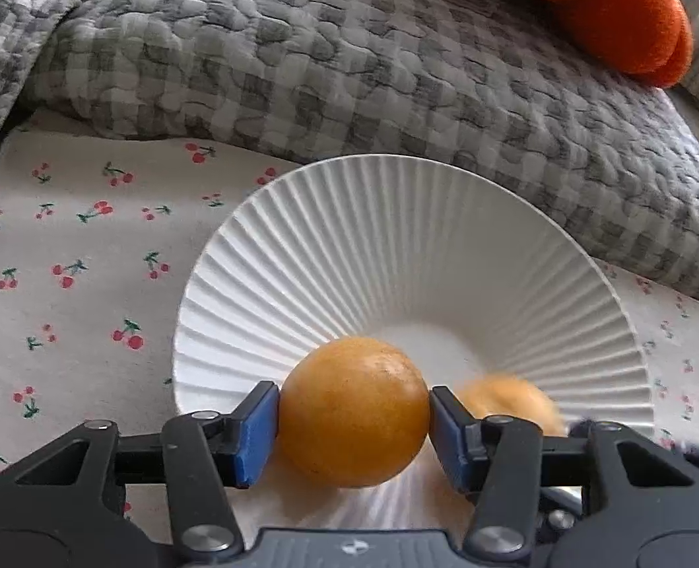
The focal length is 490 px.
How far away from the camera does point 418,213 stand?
23.3 cm

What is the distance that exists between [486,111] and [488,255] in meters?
0.09

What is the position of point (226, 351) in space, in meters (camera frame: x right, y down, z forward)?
(-0.043, 0.024, 0.167)

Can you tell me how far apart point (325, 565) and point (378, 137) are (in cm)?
23.3

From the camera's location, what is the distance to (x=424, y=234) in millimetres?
233

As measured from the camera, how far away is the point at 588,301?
0.23m

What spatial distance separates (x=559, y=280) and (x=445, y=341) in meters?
0.07

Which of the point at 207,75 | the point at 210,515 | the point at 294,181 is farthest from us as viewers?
the point at 207,75

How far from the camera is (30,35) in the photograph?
7.59 inches

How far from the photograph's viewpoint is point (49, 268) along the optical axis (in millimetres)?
195

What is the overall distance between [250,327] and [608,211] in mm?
239

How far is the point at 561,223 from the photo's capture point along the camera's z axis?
28.9 centimetres

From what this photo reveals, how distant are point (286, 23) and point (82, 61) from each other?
0.371 feet

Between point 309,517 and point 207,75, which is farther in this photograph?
point 207,75

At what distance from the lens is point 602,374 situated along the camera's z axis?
210mm

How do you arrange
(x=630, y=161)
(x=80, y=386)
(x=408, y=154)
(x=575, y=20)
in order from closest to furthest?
(x=80, y=386), (x=408, y=154), (x=630, y=161), (x=575, y=20)

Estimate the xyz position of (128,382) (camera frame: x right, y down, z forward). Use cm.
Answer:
(-8.9, 4.0, 18.2)

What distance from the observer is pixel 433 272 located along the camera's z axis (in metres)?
0.23

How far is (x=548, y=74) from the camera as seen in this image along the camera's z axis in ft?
0.96

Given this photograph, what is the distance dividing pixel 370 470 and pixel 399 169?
0.15m

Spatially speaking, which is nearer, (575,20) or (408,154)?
(408,154)

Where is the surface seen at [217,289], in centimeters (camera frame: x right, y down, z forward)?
(-4.8, 0.2, 17.4)

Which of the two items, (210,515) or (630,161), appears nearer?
(210,515)
